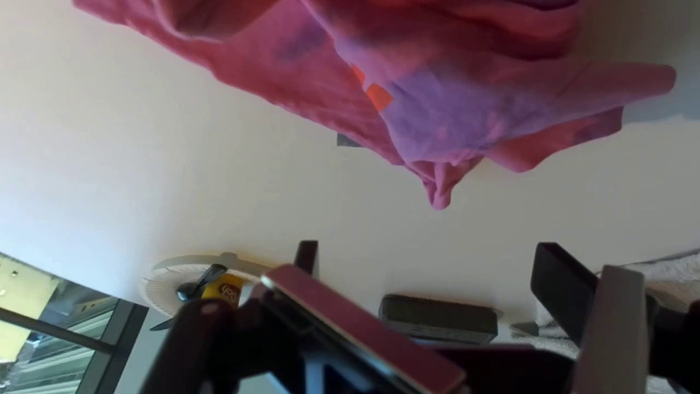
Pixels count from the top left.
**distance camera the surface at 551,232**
12.5 inches.

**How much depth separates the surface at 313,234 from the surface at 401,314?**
3.4 inches.

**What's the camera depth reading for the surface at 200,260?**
17.3 inches.

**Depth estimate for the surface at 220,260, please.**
17.1 inches.

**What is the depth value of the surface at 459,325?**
17.8 inches.

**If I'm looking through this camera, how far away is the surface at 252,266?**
17.3 inches.

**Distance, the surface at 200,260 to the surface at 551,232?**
13.7 inches.

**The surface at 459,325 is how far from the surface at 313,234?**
8.2 inches.

